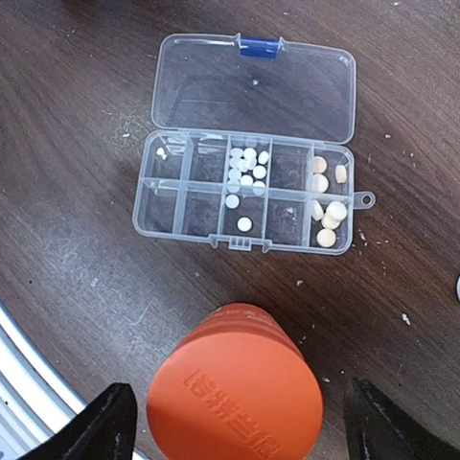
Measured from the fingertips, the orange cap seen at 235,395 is 14 millimeters away.
